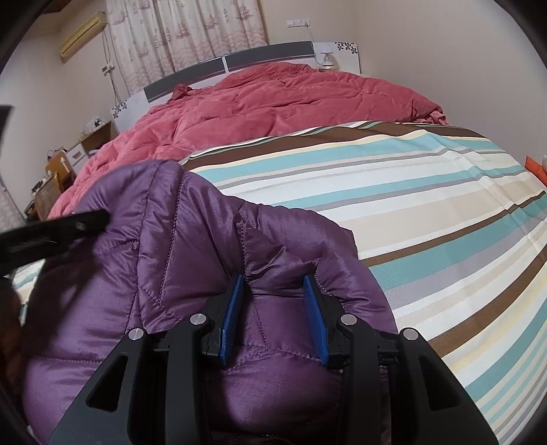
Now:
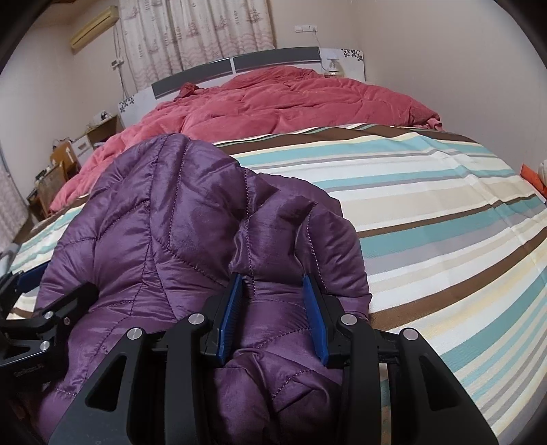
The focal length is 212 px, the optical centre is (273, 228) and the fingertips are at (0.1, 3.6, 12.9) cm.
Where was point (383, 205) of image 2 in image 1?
[400, 221]
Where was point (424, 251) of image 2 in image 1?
[446, 276]
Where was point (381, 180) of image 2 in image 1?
[393, 188]
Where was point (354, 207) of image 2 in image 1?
[367, 225]
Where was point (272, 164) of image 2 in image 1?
[274, 173]
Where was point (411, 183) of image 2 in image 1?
[426, 191]
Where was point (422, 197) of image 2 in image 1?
[439, 207]
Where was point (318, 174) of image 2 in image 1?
[326, 184]
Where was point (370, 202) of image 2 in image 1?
[386, 218]
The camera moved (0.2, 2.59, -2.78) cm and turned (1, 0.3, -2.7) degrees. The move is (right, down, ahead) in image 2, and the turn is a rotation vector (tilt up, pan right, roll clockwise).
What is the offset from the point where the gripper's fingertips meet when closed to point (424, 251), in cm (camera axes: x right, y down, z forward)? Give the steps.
Same point in image 1: (446, 276)
Lens distortion: too large to triangulate
Depth ≈ 15.2 cm
Right of the camera ≈ 13.3 cm
Down from the camera ≈ 2.0 cm
From the fingertips = (right, down, depth) - fingertips = (13.3, 2.0, 15.2) - (0.1, 3.6, 12.9) = (13.2, -1.6, 2.3) cm
Would the fingertips close on that exact spot? no
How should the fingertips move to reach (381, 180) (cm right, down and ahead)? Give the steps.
Same point in image 1: (393, 188)
Lens distortion: too large to triangulate
Depth ≈ 23.6 cm
Right of the camera ≈ 13.4 cm
Down from the camera ≈ -6.1 cm
From the fingertips = (right, down, depth) - fingertips = (13.4, -6.1, 23.6) - (0.1, 3.6, 12.9) = (13.3, -9.7, 10.7) cm
Would the fingertips close on that exact spot? no
